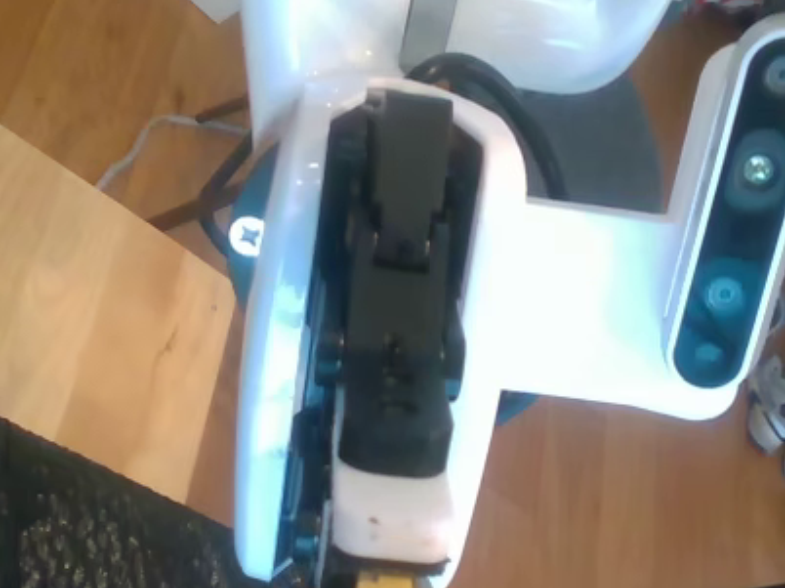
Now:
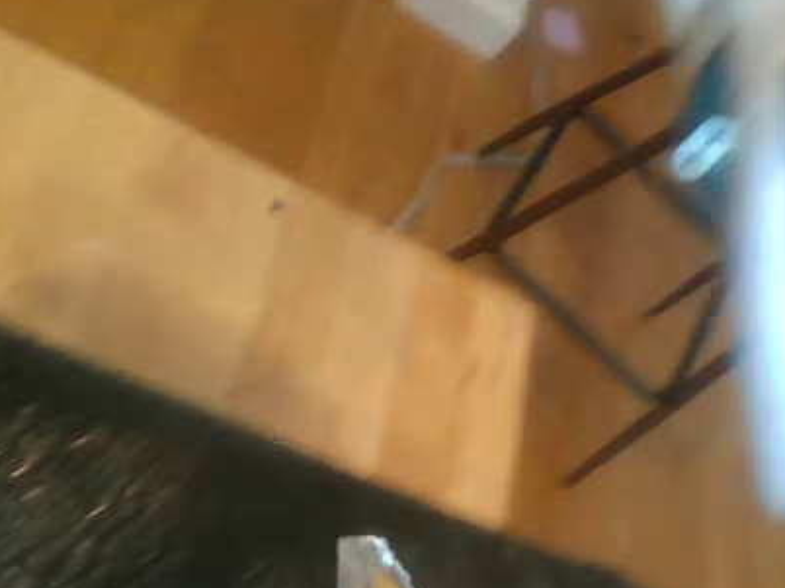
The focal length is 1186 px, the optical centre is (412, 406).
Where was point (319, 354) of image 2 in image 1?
[10, 309]
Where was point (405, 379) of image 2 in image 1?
[100, 345]
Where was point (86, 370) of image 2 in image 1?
out of view
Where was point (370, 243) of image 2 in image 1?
[76, 200]
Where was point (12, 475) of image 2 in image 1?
out of view
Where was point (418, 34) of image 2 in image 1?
out of view
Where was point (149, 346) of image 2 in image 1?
out of view
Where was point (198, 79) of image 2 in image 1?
out of view
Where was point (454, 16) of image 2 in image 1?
out of view
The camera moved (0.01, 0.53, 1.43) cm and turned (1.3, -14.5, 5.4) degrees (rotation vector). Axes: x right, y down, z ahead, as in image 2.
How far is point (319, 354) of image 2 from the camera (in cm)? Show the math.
Same point in image 1: (10, 309)
Lens distortion: small
Without the rotation = (10, 309) rotated by (-1.3, 14.5, -5.4) degrees = (319, 363)
Parallax in y = 363 - 354 = 9 px, too small to triangulate
Estimated depth ≈ 68.5 cm
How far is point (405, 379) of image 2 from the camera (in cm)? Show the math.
Same point in image 1: (100, 345)
Lens distortion: small
Without the rotation = (100, 345) rotated by (-1.3, 14.5, -5.4) degrees = (404, 388)
Parallax in y = 388 - 379 = 9 px, too small to triangulate
Estimated depth ≈ 71.3 cm
